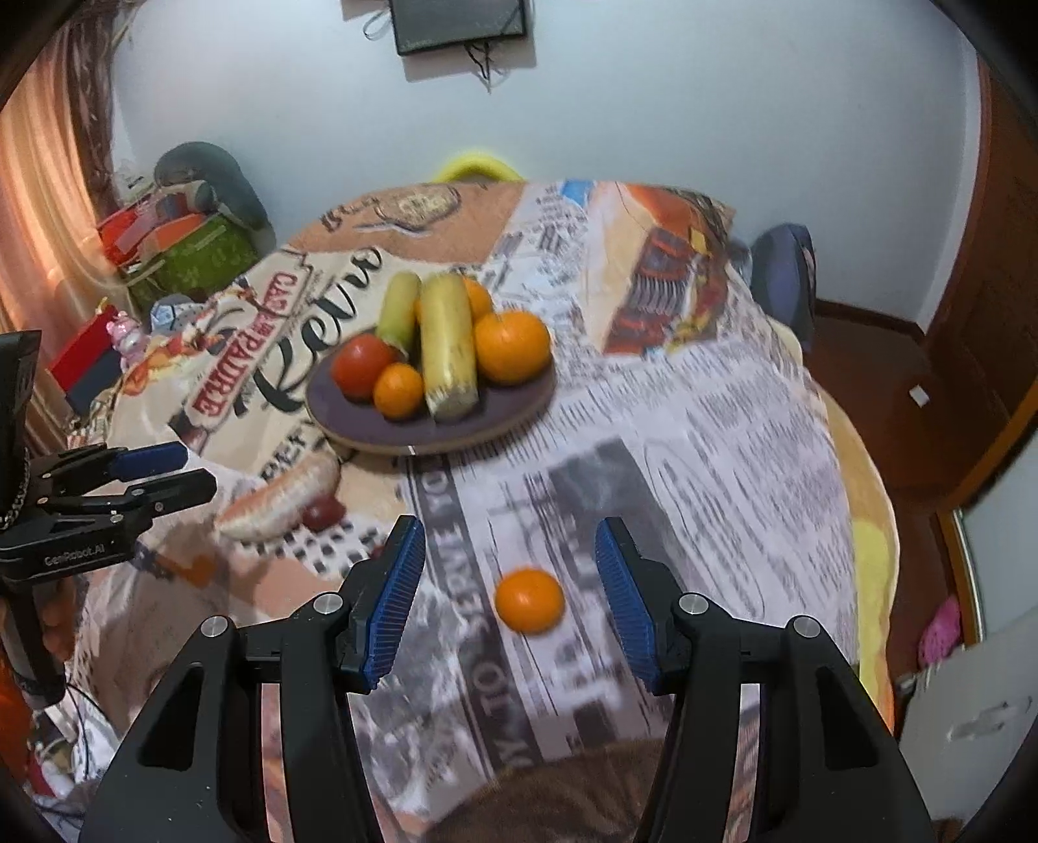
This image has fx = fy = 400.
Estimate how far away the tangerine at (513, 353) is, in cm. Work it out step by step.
Actual size ~ 5.5 cm
Opposite edges: (508, 310), (518, 383)
Apparent size = sqrt((518 - 508)**2 + (383 - 310)**2) = 74 px
Depth = focal length * actual size / apparent size = 400 * 5.5 / 74 = 29.7 cm
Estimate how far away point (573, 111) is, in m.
0.929
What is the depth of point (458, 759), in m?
0.139
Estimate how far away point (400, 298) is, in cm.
33.5
